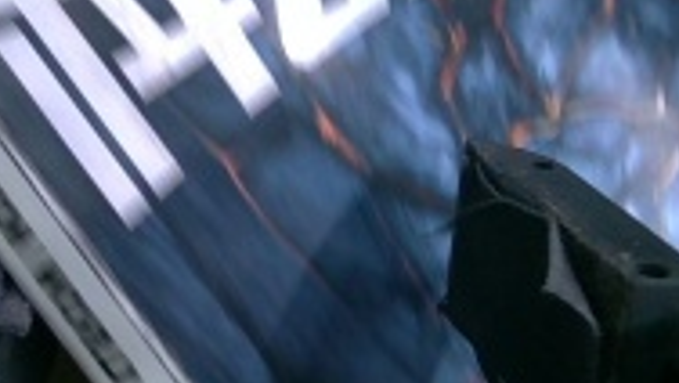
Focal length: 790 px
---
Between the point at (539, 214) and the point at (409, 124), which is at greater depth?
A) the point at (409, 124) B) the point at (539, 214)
A) the point at (409, 124)
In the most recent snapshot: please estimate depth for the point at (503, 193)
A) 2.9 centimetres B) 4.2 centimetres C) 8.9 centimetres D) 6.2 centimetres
C) 8.9 centimetres
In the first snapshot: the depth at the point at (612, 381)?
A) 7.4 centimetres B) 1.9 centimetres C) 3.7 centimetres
A) 7.4 centimetres
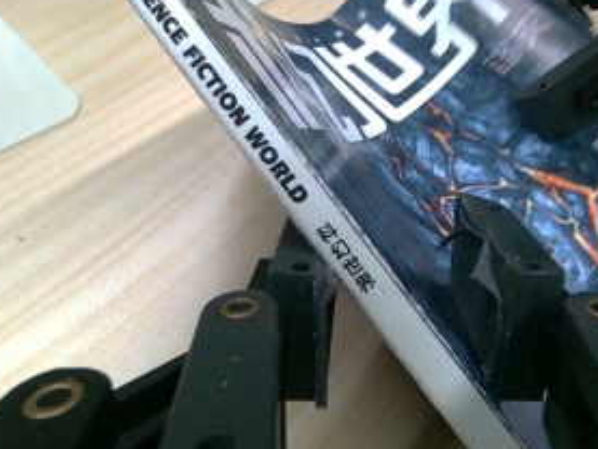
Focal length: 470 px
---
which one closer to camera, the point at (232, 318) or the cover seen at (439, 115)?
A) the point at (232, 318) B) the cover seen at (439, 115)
A) the point at (232, 318)
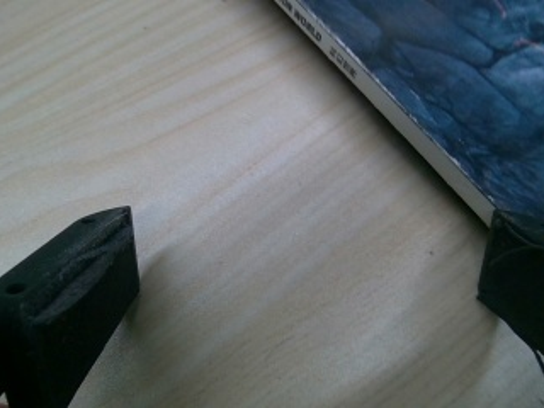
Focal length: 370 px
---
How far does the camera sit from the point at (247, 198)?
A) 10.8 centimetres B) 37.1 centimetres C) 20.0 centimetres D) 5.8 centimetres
A) 10.8 centimetres
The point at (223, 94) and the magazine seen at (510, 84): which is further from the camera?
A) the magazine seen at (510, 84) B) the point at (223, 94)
B) the point at (223, 94)
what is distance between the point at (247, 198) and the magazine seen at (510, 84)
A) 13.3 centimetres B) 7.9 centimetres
B) 7.9 centimetres
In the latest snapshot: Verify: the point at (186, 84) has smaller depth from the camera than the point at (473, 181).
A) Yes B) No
B) No
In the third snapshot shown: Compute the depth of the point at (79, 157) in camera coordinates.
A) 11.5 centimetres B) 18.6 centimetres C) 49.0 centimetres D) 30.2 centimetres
A) 11.5 centimetres
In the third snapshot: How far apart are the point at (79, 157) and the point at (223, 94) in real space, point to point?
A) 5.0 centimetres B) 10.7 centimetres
A) 5.0 centimetres
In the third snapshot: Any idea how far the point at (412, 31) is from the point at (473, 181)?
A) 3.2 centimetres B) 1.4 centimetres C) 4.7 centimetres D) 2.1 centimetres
C) 4.7 centimetres
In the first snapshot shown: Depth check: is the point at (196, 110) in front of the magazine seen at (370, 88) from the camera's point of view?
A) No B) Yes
B) Yes
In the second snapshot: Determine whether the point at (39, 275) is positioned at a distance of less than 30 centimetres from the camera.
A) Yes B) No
A) Yes
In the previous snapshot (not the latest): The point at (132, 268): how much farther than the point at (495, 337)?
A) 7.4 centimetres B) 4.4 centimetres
A) 7.4 centimetres
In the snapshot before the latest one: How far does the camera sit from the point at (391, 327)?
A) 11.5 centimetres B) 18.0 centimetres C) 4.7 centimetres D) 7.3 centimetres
D) 7.3 centimetres
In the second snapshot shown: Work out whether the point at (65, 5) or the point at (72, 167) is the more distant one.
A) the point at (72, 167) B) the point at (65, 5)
B) the point at (65, 5)
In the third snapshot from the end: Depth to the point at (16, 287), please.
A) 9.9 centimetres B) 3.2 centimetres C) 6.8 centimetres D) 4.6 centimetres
C) 6.8 centimetres
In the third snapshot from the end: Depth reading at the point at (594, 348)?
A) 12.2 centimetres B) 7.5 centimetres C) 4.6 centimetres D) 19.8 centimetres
B) 7.5 centimetres
